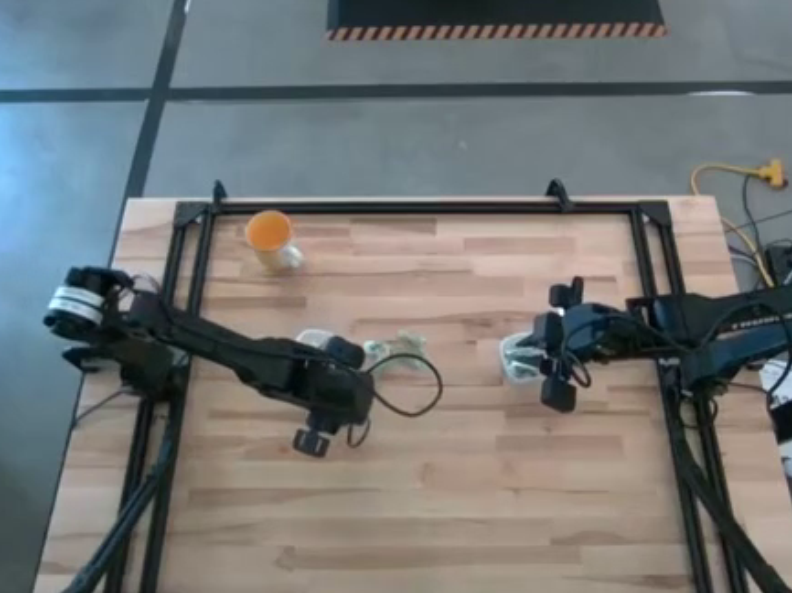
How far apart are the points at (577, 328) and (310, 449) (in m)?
0.443
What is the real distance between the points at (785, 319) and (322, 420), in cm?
66.0
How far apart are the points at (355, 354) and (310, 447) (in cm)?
16.0
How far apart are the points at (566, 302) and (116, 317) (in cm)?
62.8
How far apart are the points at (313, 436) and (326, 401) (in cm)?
12.4
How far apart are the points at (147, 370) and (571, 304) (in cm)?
65.2
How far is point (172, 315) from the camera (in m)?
0.692
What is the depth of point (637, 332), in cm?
75.0
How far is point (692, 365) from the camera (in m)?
0.906
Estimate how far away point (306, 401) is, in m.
0.787
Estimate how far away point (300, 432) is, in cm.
91.4
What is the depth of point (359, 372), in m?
0.809
